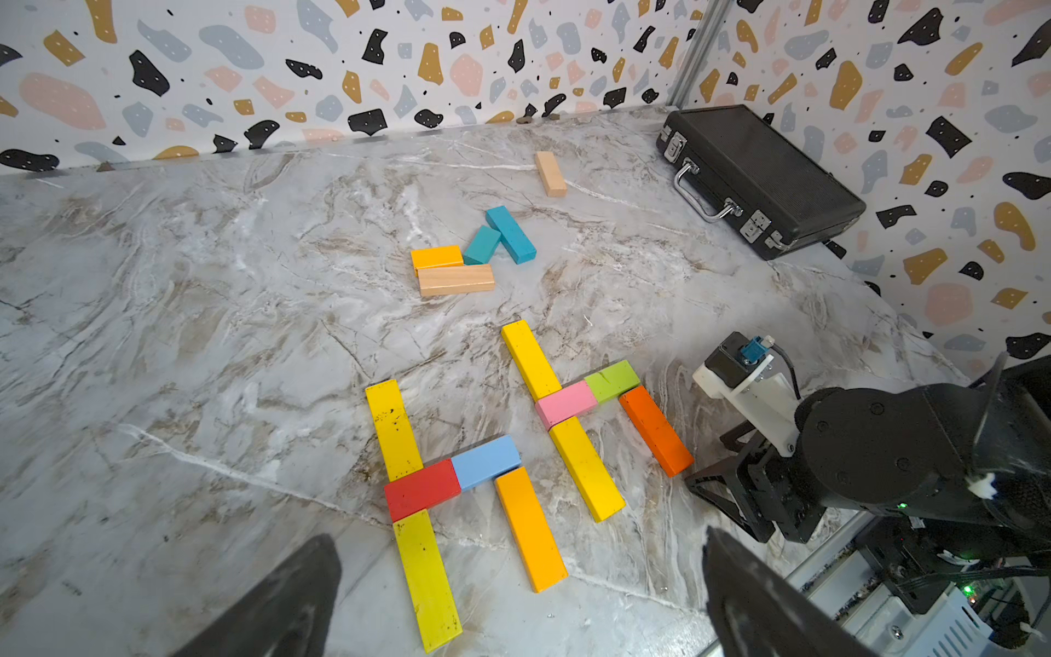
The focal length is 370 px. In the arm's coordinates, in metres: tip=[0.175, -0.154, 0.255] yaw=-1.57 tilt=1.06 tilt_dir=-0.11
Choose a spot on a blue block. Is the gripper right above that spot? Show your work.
Blue block: pixel (486, 461)
Spot straight below the gripper: (462, 585)
Gap right in the picture ≈ 0.014 m
Gap up in the picture ≈ 0.090 m
Picture right, in the arm's axes = (cos(yaw), sin(yaw)) = (cos(-1.57), sin(-1.57)) = (0.001, -1.000)
Picture up, in the arm's axes = (-sin(yaw), cos(yaw)) = (1.000, 0.001)
Move = gap right * picture right + gap up * picture up = 0.014 * (0.001, -1.000) + 0.090 * (1.000, 0.001) = (0.090, -0.014) m
Target = tip + move = (0.175, -0.154) + (0.090, -0.014) = (0.265, -0.168) m
Length of the move = sqrt(0.090^2 + (-0.014)^2) = 0.091 m
Lined up (within 0.02 m)? 0.091 >= 0.02, so no
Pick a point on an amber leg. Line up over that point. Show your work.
Amber leg: pixel (529, 529)
Spot straight below the gripper: (462, 585)
Gap right in the picture ≈ 0.053 m
Gap up in the picture ≈ 0.038 m
Picture right, in the arm's axes = (cos(yaw), sin(yaw)) = (cos(-1.57), sin(-1.57)) = (0.001, -1.000)
Picture up, in the arm's axes = (-sin(yaw), cos(yaw)) = (1.000, 0.001)
Move = gap right * picture right + gap up * picture up = 0.053 * (0.001, -1.000) + 0.038 * (1.000, 0.001) = (0.038, -0.053) m
Target = tip + move = (0.175, -0.154) + (0.038, -0.053) = (0.213, -0.207) m
Length of the move = sqrt(0.038^2 + (-0.053)^2) = 0.065 m
Lined up before the move (within 0.02 m)? 0.065 >= 0.02, so no
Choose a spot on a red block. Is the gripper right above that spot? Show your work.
Red block: pixel (422, 489)
Spot straight below the gripper: (462, 585)
Gap right in the picture ≈ -0.040 m
Gap up in the picture ≈ 0.066 m
Picture right, in the arm's axes = (cos(yaw), sin(yaw)) = (cos(-1.57), sin(-1.57)) = (0.001, -1.000)
Picture up, in the arm's axes = (-sin(yaw), cos(yaw)) = (1.000, 0.001)
Move = gap right * picture right + gap up * picture up = -0.040 * (0.001, -1.000) + 0.066 * (1.000, 0.001) = (0.066, 0.040) m
Target = tip + move = (0.175, -0.154) + (0.066, 0.040) = (0.241, -0.114) m
Length of the move = sqrt(0.066^2 + 0.040^2) = 0.077 m
Lined up (within 0.02 m)? 0.077 >= 0.02, so no
